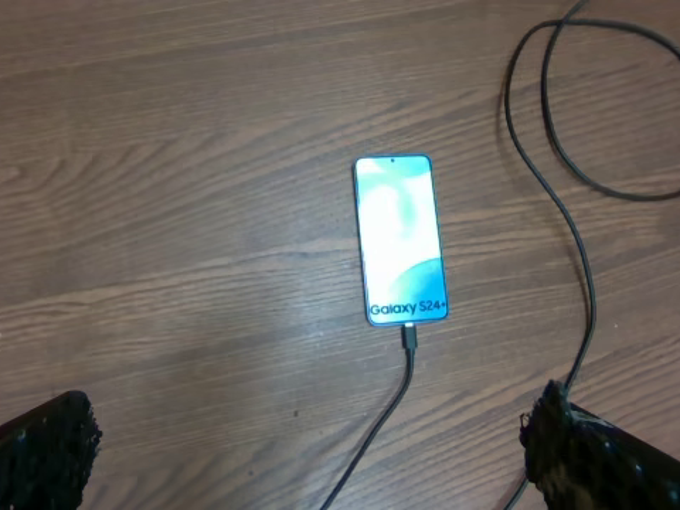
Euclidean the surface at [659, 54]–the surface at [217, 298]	54 cm
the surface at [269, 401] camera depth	40 cm
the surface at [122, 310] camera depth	39 cm
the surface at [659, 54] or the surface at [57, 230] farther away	The surface at [659, 54]
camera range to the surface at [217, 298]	40 cm
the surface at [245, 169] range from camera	43 cm
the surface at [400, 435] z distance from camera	41 cm
